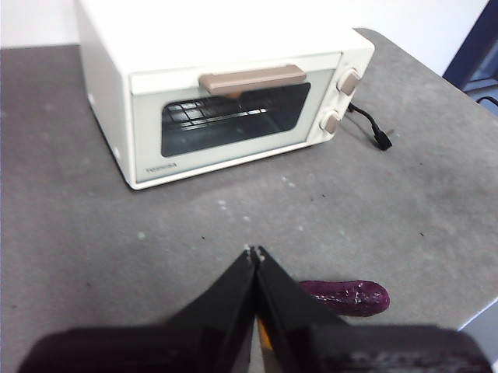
**In a straight line, how far is the purple aubergine from the fingertips?**
33.5 centimeters

